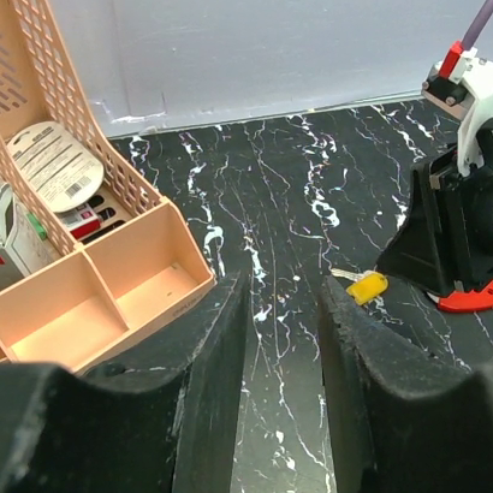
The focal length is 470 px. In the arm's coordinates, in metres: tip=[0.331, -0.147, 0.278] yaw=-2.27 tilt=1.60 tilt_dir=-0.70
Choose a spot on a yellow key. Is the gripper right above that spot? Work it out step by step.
Yellow key: at (372, 286)
Where the gripper would land: (246, 489)
Offset right in the picture ≈ 0.113 m
Offset up in the picture ≈ 0.183 m
Picture right, in the arm's axes = (cos(yaw), sin(yaw)) = (cos(-2.27), sin(-2.27)) = (-0.644, -0.765)
Picture up, in the arm's axes = (-sin(yaw), cos(yaw)) = (0.765, -0.644)
Move = offset right × picture right + offset up × picture up = 0.113 × (-0.644, -0.765) + 0.183 × (0.765, -0.644) = (0.067, -0.204) m
New position = tip + move = (0.331, -0.147) + (0.067, -0.204) = (0.398, -0.351) m
Distance to move = √(0.067² + (-0.204)²) = 0.215 m
Lined up (within 0.02 m)? 0.215 ≥ 0.02, so no
